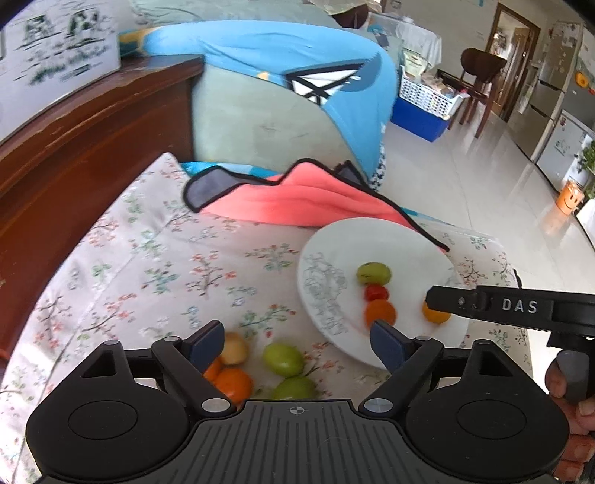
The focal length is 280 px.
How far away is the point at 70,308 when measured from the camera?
0.713 ft

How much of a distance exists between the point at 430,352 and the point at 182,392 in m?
0.08

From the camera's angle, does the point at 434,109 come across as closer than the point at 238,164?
No

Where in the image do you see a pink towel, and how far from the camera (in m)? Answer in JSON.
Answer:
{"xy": [298, 201], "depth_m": 0.346}

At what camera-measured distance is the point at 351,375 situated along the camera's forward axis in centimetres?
22.9

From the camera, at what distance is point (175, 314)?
245mm

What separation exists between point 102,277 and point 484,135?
3.02 meters

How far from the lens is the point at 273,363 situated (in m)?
0.21

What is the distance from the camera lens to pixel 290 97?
1.158 feet

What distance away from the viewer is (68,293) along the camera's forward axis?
0.22m

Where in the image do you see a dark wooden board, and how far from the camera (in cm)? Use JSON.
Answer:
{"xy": [74, 142], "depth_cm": 19.7}

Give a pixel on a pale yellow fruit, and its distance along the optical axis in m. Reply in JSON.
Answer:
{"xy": [234, 348], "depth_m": 0.215}

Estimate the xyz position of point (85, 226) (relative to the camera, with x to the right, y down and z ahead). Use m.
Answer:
(-0.248, -0.036, 0.253)

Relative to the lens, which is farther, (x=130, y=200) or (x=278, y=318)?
(x=130, y=200)

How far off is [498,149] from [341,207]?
99.01 inches

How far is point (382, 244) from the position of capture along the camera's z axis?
0.34 metres

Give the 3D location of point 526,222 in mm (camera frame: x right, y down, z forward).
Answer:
(1268, -194, 1155)

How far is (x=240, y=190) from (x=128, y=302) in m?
0.18

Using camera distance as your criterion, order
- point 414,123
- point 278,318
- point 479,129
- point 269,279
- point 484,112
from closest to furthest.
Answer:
point 278,318
point 269,279
point 414,123
point 484,112
point 479,129

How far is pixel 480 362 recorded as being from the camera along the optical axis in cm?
7.4

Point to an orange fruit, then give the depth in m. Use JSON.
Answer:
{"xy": [234, 384], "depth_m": 0.193}
